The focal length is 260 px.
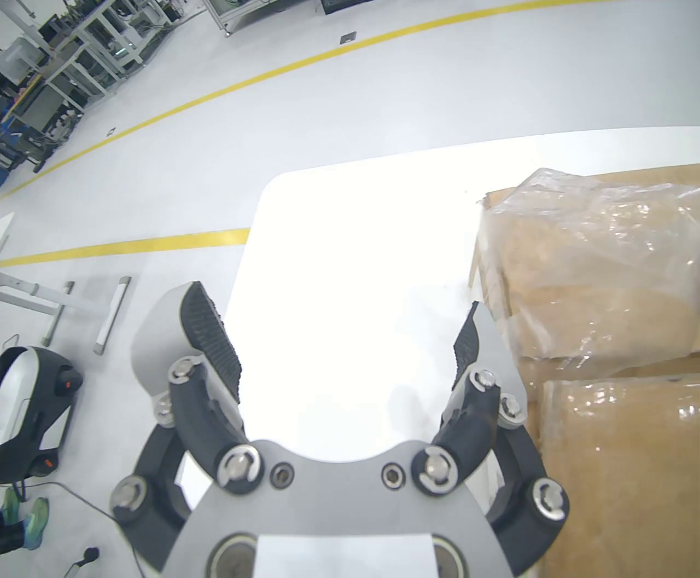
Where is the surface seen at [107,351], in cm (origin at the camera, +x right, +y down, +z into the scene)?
(-128.9, 33.5, 137.5)

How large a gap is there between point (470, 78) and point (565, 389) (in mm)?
1674

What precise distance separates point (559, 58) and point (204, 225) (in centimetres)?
201.2

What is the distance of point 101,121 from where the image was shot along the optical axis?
277.4 cm

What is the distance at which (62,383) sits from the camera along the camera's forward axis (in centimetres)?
127.8

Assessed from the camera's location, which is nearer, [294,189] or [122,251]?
[294,189]

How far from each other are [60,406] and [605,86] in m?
3.033

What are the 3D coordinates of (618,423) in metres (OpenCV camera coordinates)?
(0.131, 0.063, 0.112)

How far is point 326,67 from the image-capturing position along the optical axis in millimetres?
1675

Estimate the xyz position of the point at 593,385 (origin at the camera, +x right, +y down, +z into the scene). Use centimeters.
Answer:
(12.3, 4.6, 11.9)

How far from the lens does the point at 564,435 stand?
0.381 ft

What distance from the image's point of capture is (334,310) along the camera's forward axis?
1.220ft

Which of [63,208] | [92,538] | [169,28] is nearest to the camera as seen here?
[92,538]

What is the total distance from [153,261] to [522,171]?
5.859 feet

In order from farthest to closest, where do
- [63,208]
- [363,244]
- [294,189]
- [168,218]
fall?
[63,208] > [168,218] > [294,189] > [363,244]

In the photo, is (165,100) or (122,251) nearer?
(122,251)

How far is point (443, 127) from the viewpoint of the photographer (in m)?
1.190

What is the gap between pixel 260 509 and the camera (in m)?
0.054

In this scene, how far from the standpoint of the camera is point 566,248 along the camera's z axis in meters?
0.152

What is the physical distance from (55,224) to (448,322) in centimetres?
343.2

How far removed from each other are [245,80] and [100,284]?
183.8cm

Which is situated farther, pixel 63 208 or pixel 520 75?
pixel 63 208

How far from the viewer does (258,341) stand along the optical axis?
0.396 metres
